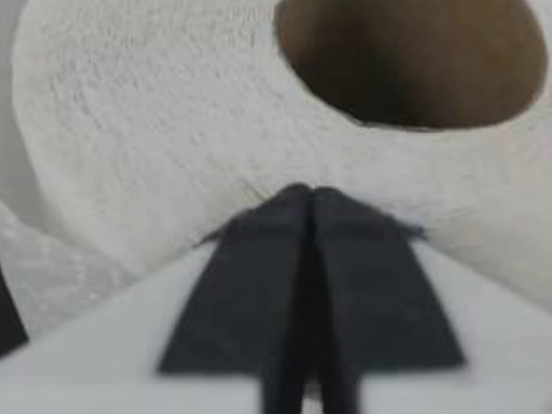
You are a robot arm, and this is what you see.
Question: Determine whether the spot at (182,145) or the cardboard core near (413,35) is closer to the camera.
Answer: spot at (182,145)

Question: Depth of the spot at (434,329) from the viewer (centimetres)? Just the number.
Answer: 7.9

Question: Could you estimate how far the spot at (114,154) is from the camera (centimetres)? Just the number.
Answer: 12.6

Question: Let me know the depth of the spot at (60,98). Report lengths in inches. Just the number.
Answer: 5.1

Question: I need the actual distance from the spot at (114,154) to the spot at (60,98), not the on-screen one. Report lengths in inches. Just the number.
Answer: 0.4

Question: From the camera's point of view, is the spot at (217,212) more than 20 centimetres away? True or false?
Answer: false

